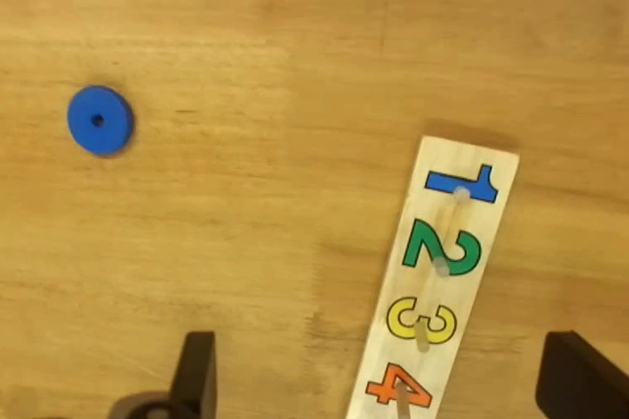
**Question:** If you put the disc next to the rack near column 429, row 288 on a table, which would be longer?
**Answer:** The rack

**Question:** In the image, should the disc move up or down to reach the upright peg?
**Answer:** Down

**Question:** Compared with the upright peg, which side is the disc on in the image, left or right?
**Answer:** Left

**Question:** Getting the rack near column 429, row 288 to the disc means moving it which way on screen, right or left?
**Answer:** Left

**Question:** Ignoring horizontal offset, is the disc down or up from the rack near column 429, row 288 in the frame?
**Answer:** Up

